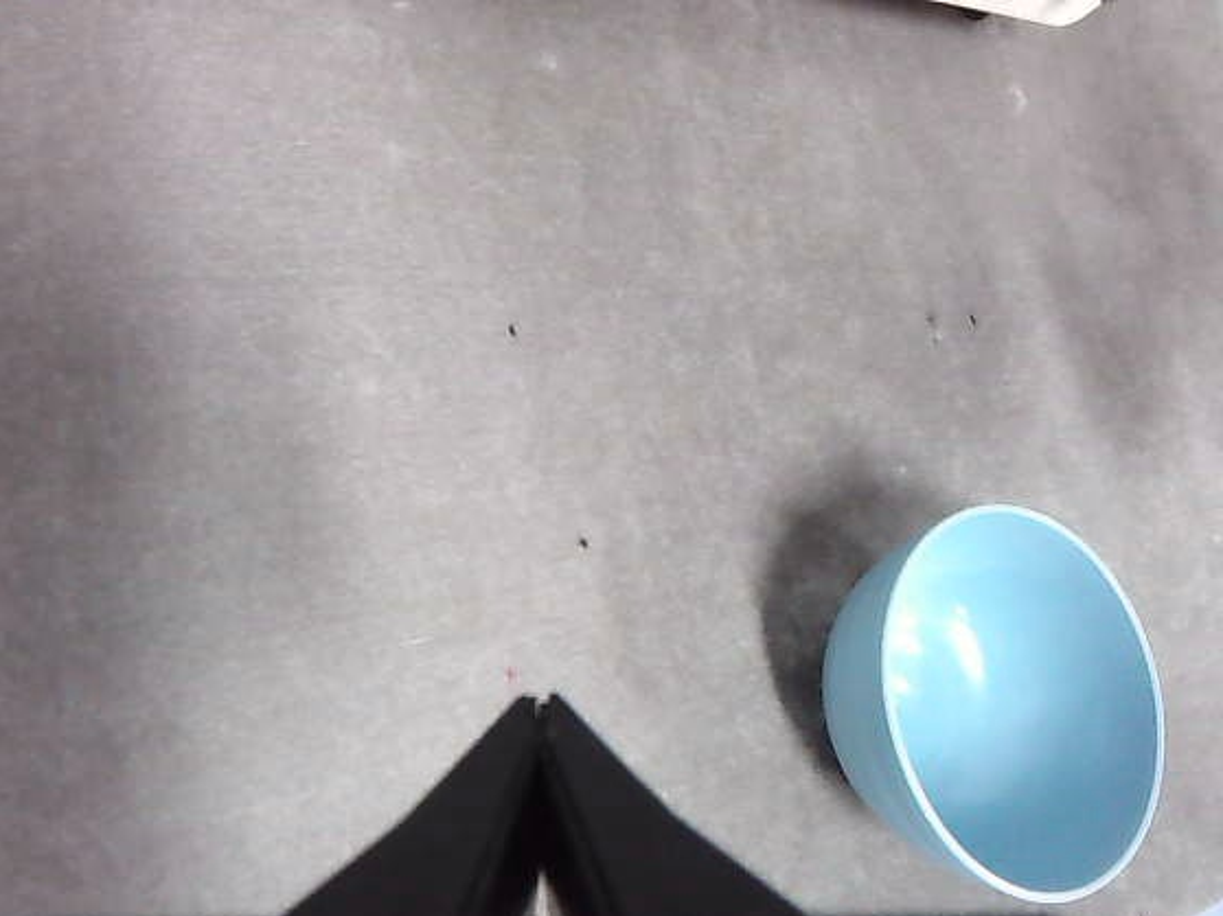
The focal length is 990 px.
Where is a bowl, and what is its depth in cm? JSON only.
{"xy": [1004, 702], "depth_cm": 36.7}
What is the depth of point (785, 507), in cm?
35.8
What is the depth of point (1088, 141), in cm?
48.6
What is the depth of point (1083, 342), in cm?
45.2
